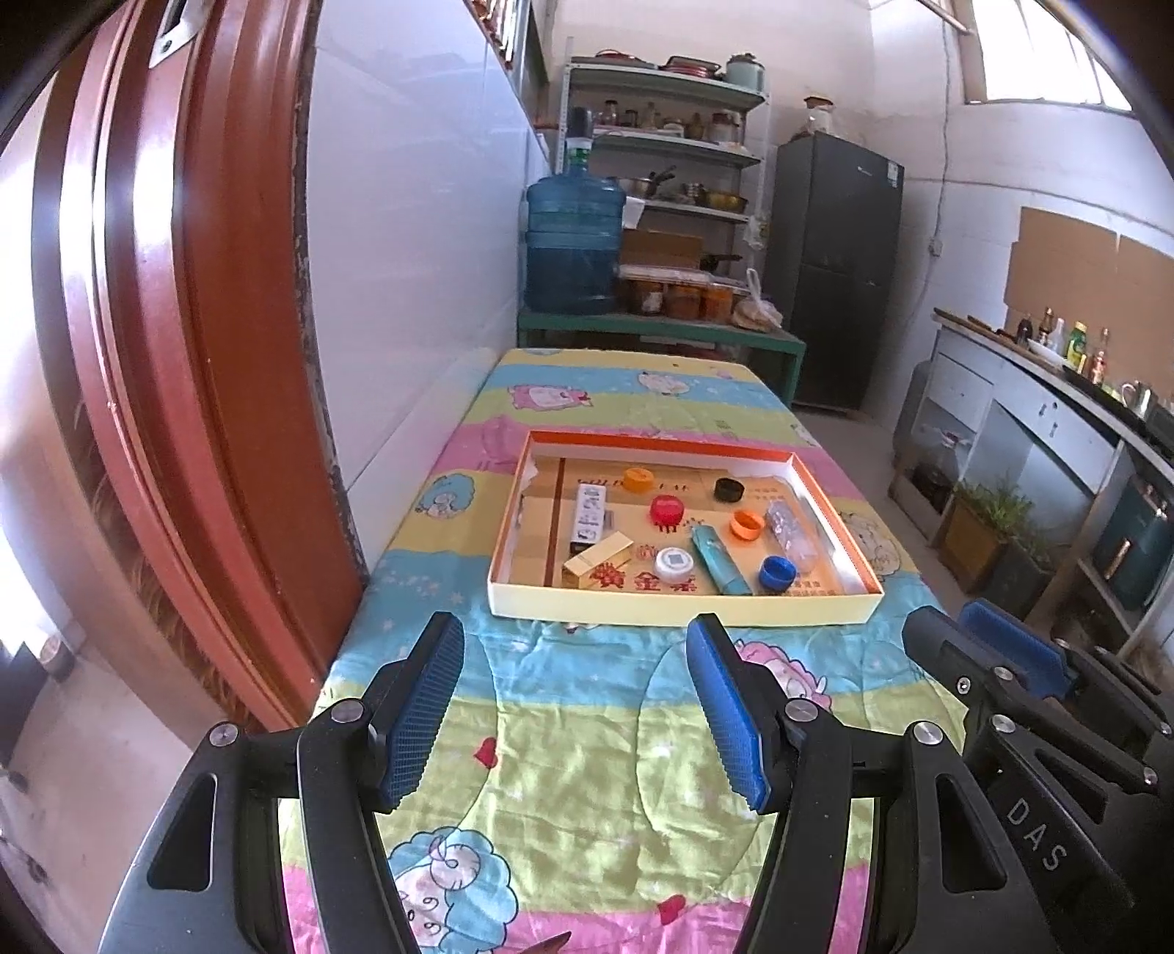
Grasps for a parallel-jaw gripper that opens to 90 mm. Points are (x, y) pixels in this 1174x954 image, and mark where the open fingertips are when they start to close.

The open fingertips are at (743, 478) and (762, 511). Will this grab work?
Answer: No

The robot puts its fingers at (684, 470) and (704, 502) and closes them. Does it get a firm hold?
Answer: No

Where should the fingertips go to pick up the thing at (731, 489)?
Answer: [[704, 487], [751, 500]]

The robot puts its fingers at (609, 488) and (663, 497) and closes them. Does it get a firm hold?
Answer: No

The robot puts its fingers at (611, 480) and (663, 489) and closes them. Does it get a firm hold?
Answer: Yes

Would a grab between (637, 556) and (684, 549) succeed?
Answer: No

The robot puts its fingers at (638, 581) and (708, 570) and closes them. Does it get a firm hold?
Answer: No

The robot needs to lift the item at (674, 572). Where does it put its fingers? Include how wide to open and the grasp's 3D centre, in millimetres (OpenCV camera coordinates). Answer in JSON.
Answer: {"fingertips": [[655, 545], [690, 600]], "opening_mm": 65, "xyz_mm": [73, 52, 348]}

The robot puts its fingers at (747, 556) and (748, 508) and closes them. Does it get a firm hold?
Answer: Yes

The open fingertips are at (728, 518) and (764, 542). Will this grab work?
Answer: Yes

